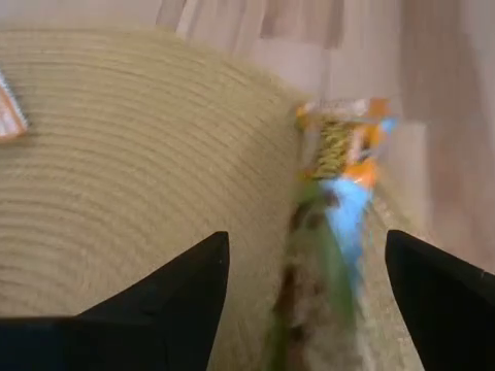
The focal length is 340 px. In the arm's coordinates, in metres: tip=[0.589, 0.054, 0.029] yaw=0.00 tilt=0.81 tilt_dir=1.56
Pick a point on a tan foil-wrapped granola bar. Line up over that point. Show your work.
Tan foil-wrapped granola bar: at (337, 186)
Going straight down, the gripper lands at: (309, 243)
Offset right in the picture ≈ 0.010 m
Offset up in the picture ≈ 0.021 m
Picture right, in the arm's axes = (cos(yaw), sin(yaw)) = (cos(0.00), sin(0.00)) = (1.000, 0.000)
Picture up, in the arm's axes = (-sin(yaw), cos(yaw)) = (0.000, 1.000)
Move = offset right × picture right + offset up × picture up = 0.010 × (1.000, 0.000) + 0.021 × (0.000, 1.000) = (0.010, 0.021) m
New position = tip + move = (0.589, 0.054) + (0.010, 0.021) = (0.599, 0.075) m
Distance to move = √(0.010² + 0.021²) = 0.023 m
Lined up already (within 0.02 m)? 0.023 ≥ 0.02, so no
